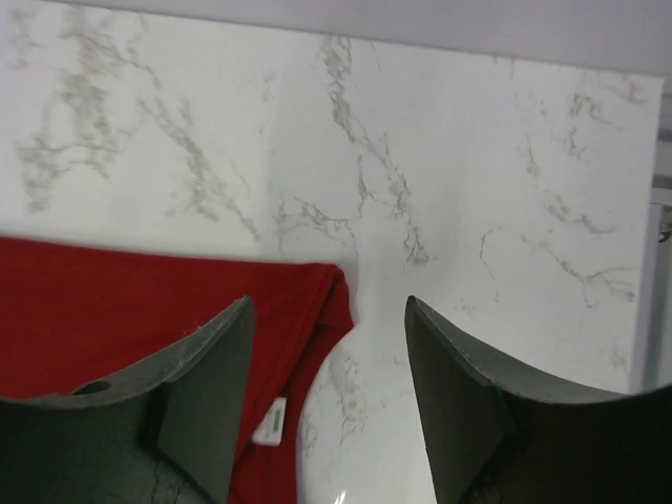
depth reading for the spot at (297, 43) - 0.253 m
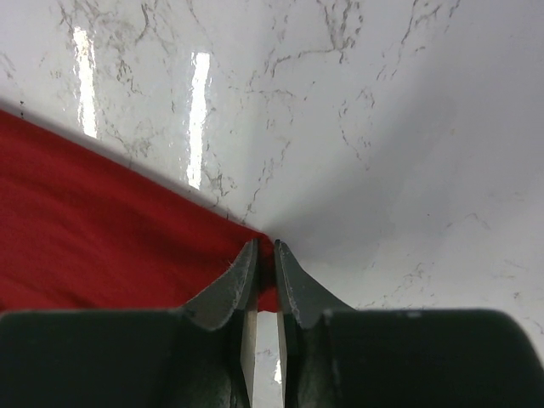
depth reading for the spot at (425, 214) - 0.128 m
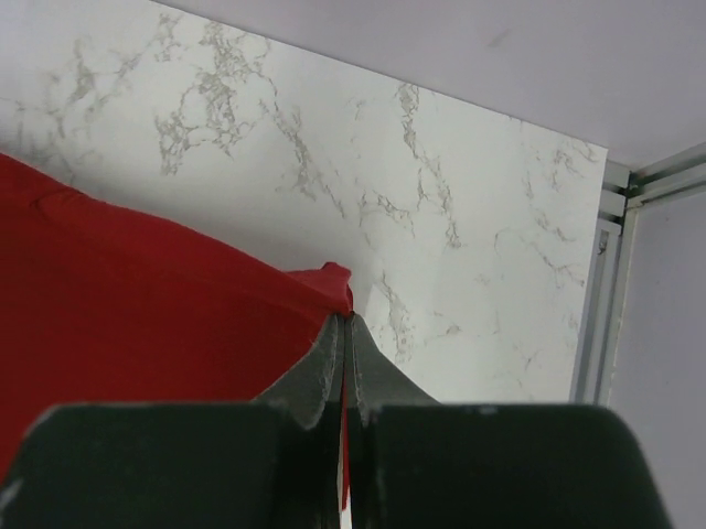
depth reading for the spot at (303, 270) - 0.339 m
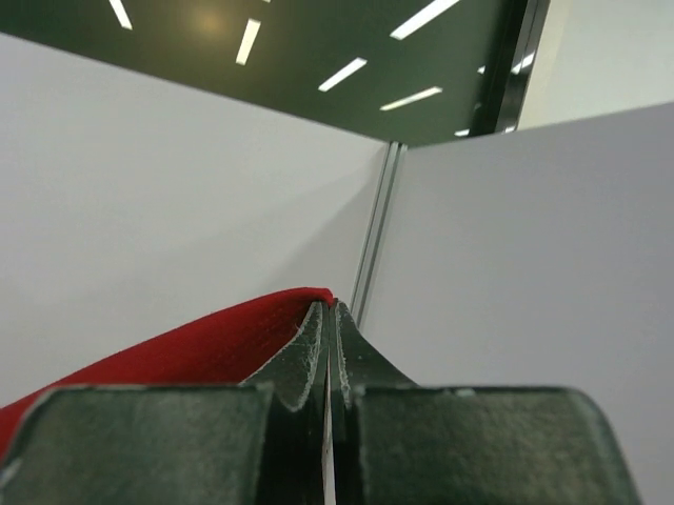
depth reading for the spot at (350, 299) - 0.848 m
